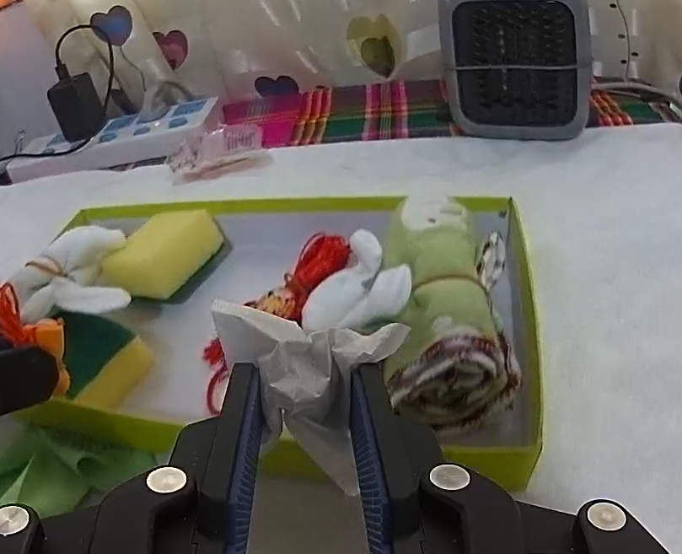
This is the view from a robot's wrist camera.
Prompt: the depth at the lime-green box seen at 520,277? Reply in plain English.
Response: Its depth is about 9.0 inches.

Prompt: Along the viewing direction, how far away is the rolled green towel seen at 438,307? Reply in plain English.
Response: I'd estimate 7.5 inches.

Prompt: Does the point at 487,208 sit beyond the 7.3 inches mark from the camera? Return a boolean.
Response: True

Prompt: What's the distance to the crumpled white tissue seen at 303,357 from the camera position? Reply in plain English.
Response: Somewhere near 4.5 inches.

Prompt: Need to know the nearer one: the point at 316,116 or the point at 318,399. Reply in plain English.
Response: Should be the point at 318,399.

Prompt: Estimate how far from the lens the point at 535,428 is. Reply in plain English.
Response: That's 6.5 inches.

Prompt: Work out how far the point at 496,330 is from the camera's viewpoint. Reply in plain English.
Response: I'd say 7.4 inches.

